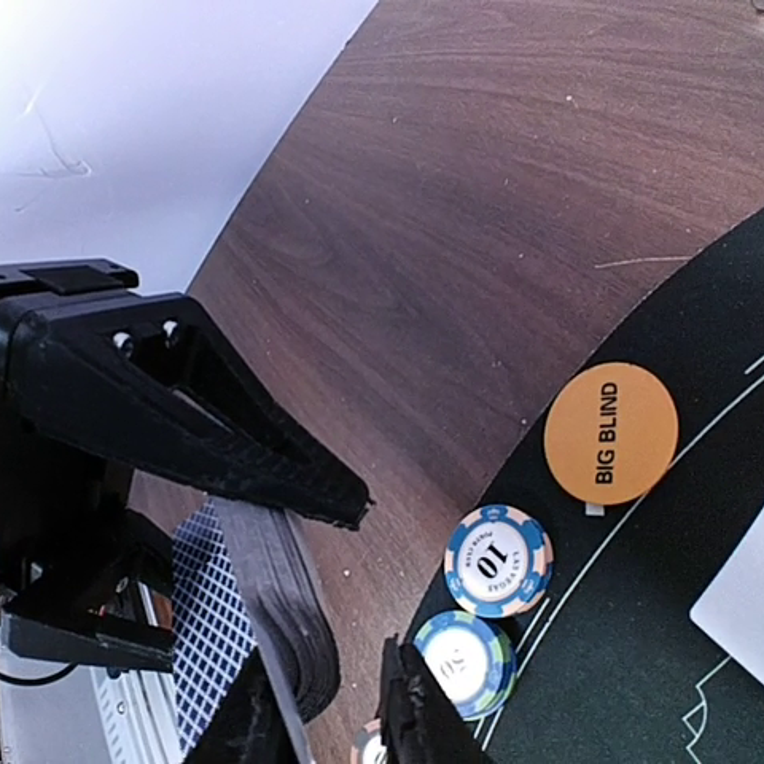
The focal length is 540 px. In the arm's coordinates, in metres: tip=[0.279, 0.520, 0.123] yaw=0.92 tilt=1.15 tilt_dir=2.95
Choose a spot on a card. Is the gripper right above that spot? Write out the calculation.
Card: pixel (763, 608)
Spot straight below the gripper: (555, 650)
Error right in the image: about 0.070 m
Error up in the image: about -0.002 m
Image right, in the arm's axes = (cos(yaw), sin(yaw)) = (cos(0.92), sin(0.92)) = (0.606, 0.796)
Image up, in the arm's axes = (-sin(yaw), cos(yaw)) = (-0.796, 0.606)
Move = error right * image right + error up * image up = 0.070 * (0.606, 0.796) + (-0.002) * (-0.796, 0.606) = (0.044, 0.055) m
Target = tip + move = (0.279, 0.520) + (0.044, 0.055) = (0.323, 0.575) m
Distance to move = sqrt(0.044^2 + 0.055^2) = 0.070 m
Lined up (within 0.02 m)? 0.070 >= 0.02, so no
